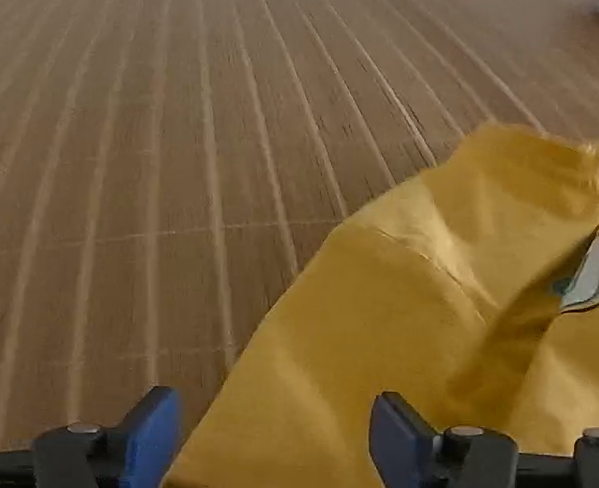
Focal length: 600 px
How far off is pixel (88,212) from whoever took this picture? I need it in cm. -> 23.8 cm
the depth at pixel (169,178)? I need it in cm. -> 25.7 cm
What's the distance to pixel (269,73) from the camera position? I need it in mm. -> 340 mm
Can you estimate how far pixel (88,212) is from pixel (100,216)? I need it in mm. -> 6 mm
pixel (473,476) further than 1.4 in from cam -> yes
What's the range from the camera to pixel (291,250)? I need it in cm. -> 22.6 cm
